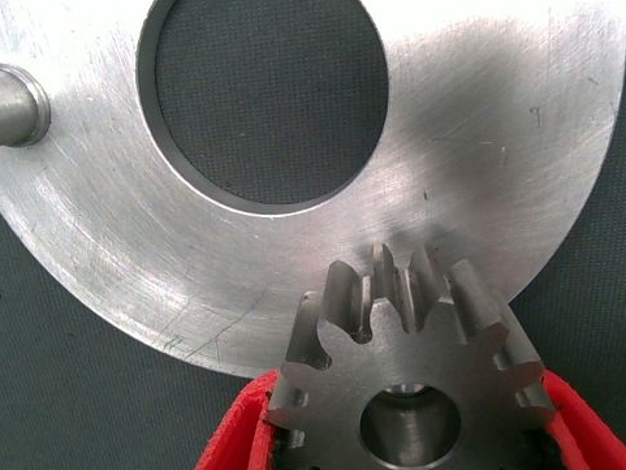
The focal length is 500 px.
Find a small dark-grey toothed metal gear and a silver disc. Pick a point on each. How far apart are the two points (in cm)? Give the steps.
Small dark-grey toothed metal gear: pixel (413, 380), depth ~ 7.2 cm
Silver disc: pixel (503, 33), depth ~ 9.2 cm
Offset across the image ~ 6.2 cm
Depth offset = 9.2 - 7.2 = 2.0 cm
Straight-line distance = sqrt(offset across the image**2 + depth offset**2) = sqrt(6.2**2 + 2.0**2) = 6.5 cm
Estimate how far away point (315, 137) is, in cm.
10.7
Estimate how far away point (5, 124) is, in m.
0.094
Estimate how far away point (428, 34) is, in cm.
9.3
